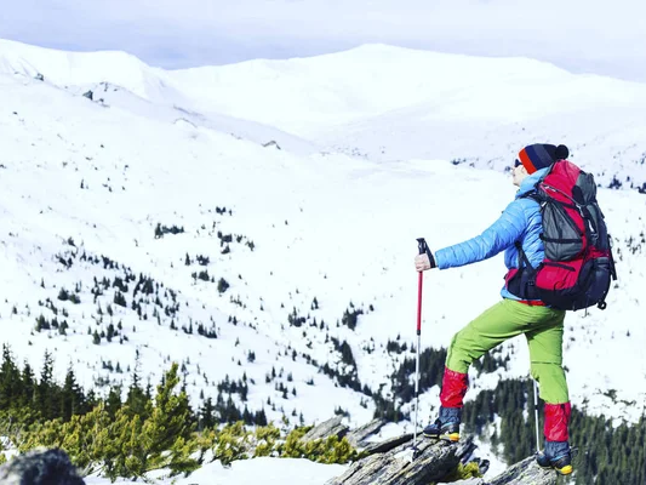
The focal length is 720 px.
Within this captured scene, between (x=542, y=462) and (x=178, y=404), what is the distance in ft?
21.2

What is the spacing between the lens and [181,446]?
11.7 metres

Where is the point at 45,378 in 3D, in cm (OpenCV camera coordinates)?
(-1542, 758, 4052)

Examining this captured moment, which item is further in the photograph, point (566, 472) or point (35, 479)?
point (566, 472)

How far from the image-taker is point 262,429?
51.2 ft

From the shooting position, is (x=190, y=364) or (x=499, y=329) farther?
(x=190, y=364)

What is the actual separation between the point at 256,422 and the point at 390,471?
60.5 meters

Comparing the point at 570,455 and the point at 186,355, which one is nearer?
the point at 570,455

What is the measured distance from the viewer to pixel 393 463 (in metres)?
9.28

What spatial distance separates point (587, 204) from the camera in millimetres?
7855

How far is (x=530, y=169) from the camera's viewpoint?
27.2ft

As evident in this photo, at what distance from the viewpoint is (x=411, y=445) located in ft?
31.4

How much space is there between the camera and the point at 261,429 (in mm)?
15586

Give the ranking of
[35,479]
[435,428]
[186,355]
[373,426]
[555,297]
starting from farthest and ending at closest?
[186,355] > [373,426] > [435,428] > [555,297] > [35,479]

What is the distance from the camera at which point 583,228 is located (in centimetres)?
763

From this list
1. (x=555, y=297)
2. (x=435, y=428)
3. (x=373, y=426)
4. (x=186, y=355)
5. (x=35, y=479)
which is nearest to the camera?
(x=35, y=479)

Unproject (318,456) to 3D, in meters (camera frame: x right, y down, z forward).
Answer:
(-0.09, 4.11, 13.88)

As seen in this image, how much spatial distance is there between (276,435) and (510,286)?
8.86 m

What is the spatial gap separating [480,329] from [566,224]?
1.69m

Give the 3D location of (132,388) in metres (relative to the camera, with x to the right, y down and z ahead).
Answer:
(-9.48, 7.28, 36.24)

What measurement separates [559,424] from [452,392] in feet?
4.35

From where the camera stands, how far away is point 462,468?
415 inches

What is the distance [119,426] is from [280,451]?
3185 mm
